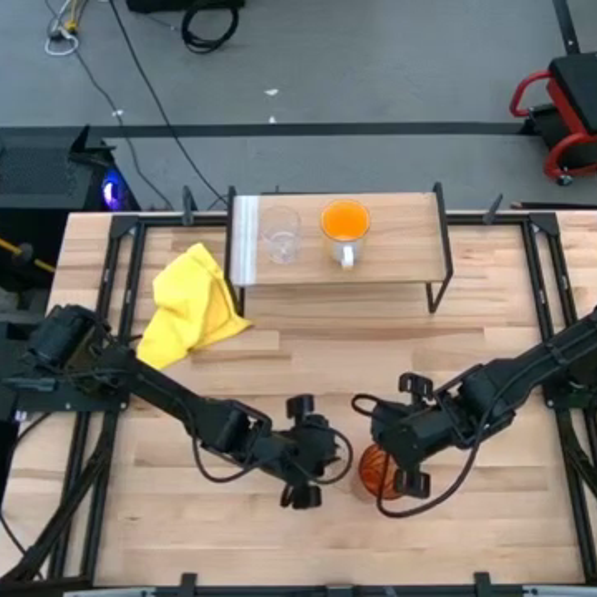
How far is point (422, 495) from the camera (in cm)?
74.1
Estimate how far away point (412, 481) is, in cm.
74.0
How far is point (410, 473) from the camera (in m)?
0.744
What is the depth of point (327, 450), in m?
0.795
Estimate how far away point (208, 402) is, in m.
0.733
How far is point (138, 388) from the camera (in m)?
0.676
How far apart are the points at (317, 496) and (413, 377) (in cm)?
23.7
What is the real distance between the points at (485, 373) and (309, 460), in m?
0.277
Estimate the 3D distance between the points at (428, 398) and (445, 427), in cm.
16.3
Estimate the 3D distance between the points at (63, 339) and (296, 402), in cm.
37.9
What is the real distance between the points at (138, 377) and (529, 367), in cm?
49.0
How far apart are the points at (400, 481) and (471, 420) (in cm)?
14.1
